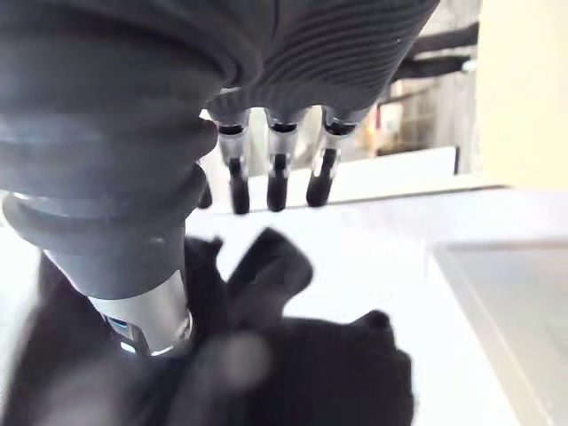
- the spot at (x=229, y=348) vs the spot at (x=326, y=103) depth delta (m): 0.022
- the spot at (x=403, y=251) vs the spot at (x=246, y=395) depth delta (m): 0.546
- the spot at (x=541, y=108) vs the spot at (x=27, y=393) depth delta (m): 0.221
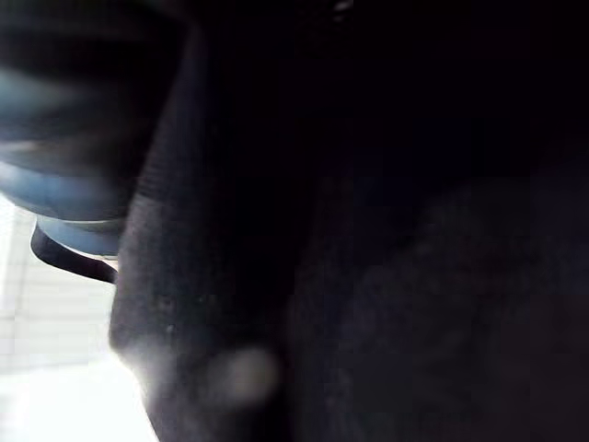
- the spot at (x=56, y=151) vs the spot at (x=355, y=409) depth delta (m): 0.033
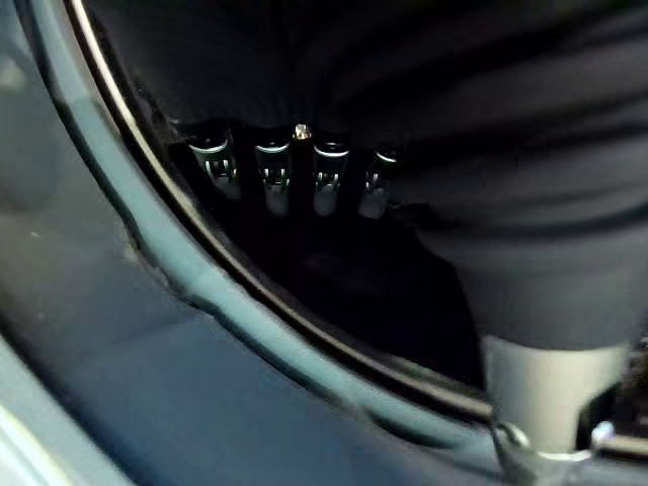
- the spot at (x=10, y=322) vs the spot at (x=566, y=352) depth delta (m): 0.057
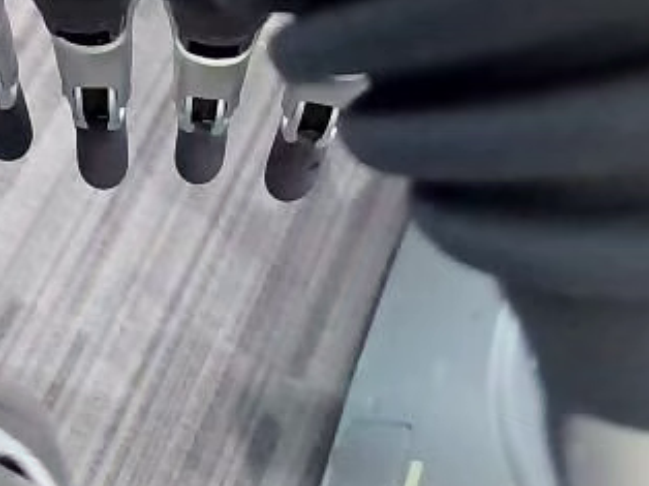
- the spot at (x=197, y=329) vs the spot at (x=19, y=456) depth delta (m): 0.406
